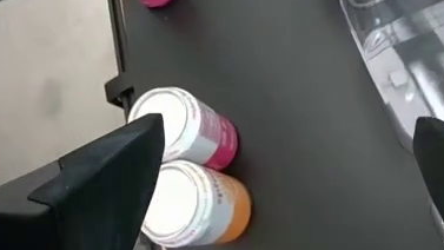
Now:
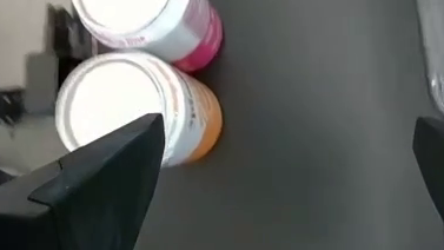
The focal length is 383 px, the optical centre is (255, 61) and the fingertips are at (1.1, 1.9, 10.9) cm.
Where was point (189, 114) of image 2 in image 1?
[216, 194]
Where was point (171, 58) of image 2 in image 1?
[201, 161]
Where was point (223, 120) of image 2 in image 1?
[252, 202]
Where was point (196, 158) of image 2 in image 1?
[234, 236]
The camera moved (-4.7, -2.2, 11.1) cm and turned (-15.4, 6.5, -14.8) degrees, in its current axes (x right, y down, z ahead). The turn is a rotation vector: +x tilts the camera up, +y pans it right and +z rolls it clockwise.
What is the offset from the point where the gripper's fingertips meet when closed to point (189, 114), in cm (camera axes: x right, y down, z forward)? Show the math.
Match in image 1: (216, 194)
Lens distortion: small
With the camera's turn undone = (216, 194) rotated by (15.4, -6.5, 14.8) degrees = (156, 69)
Disparity in y = 69 − 114 = -45 px
Pixels from centre = 69 − 61 = 8 px
Depth = (focal length × move down − pixels from centre × move ahead) ÷ disparity = (383 × (-2.2) − 8 × 11.1) ÷ (-45) = (-842.6 − 88.8) ÷ (-45) = -931.4 ÷ (-45) = 20.7 cm
Right of the camera = (x − centre x) × depth ÷ focal length = (189 − 255) × 20.7 ÷ 383 = -3.6 cm
Down from the camera = (y − centre y) × depth ÷ focal length = (114 − 61) × 20.7 ÷ 383 = 2.9 cm
From the fingertips = (right, down, depth) − fingertips = (-3.6, 2.9, 20.7) − (1.1, 1.9, 10.9) = (-4.7, 1.0, 9.8) cm
Between the fingers? no
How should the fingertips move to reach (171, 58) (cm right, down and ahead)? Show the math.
Match in image 1: (201, 161)
Lens distortion: small
With the camera's turn undone = (201, 161) rotated by (15.4, -6.5, 14.8) degrees = (147, 36)
Disparity in x = 147 − 171 = -24 px
Pixels from centre = 147 − 255 = -108 px
Depth = (focal length × move right − pixels from centre × move ahead) ÷ disparity = (383 × (-4.7) − (-108) × 11.1) ÷ (-24) = (-1800.1 − (-1198.8)) ÷ (-24) = -601.3 ÷ (-24) = 25.1 cm
Right of the camera = (x − centre x) × depth ÷ focal length = (171 − 255) × 25.1 ÷ 383 = -5.5 cm
Down from the camera = (y − centre y) × depth ÷ focal length = (58 − 61) × 25.1 ÷ 383 = -0.2 cm
From the fingertips = (right, down, depth) − fingertips = (-5.5, -0.2, 25.1) − (1.1, 1.9, 10.9) = (-6.6, -2.1, 14.2) cm
Between the fingers? no
